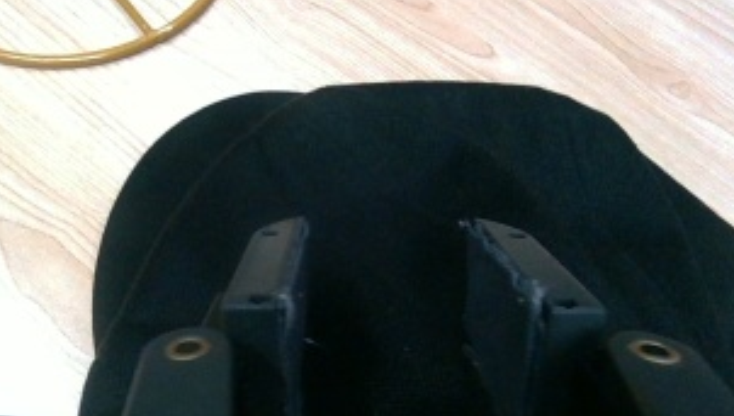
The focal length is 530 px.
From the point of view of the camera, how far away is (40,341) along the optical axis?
0.613ft

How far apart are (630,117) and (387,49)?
134mm

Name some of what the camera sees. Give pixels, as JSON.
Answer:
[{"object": "black cap", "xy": [550, 169]}, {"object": "gold wire stand", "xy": [47, 62]}]

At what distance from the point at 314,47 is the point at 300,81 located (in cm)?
2.3

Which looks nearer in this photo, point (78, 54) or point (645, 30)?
point (78, 54)

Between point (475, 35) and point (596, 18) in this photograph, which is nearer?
point (475, 35)

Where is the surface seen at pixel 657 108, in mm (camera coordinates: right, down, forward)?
(157, -53, 299)

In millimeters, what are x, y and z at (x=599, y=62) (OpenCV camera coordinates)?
(128, -80, 305)

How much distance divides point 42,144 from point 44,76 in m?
0.036

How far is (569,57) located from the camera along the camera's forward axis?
0.303 meters

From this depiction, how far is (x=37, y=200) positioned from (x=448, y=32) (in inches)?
8.56

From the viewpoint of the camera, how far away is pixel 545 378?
0.250 ft

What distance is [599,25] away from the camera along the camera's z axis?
318 mm

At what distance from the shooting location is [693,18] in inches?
13.28

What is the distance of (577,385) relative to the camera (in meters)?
0.076

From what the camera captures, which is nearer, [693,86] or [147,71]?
[147,71]

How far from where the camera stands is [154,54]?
0.251 meters

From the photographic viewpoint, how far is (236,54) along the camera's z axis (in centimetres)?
26.1
